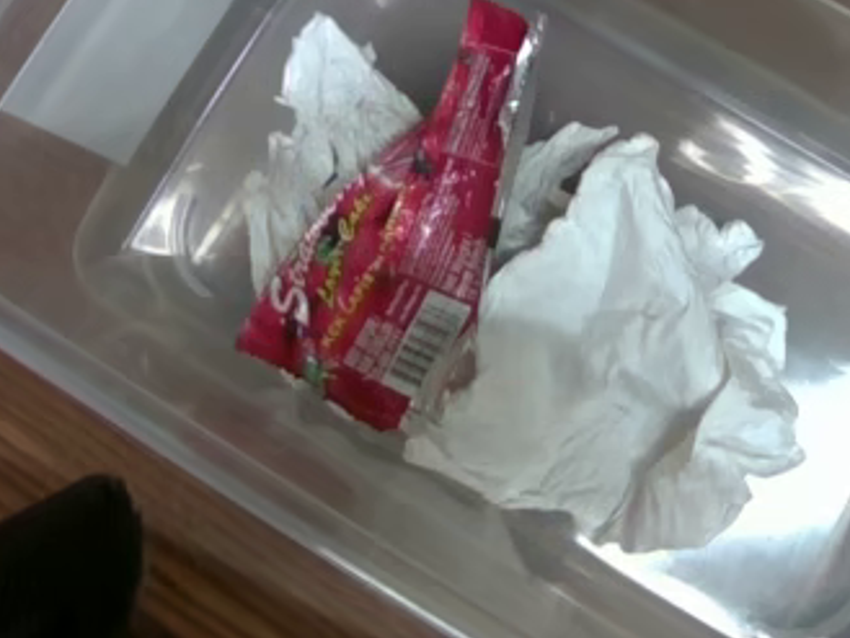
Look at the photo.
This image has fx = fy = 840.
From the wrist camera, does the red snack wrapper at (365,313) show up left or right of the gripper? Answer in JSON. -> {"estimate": "left"}
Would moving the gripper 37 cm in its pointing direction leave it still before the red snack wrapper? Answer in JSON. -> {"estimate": false}
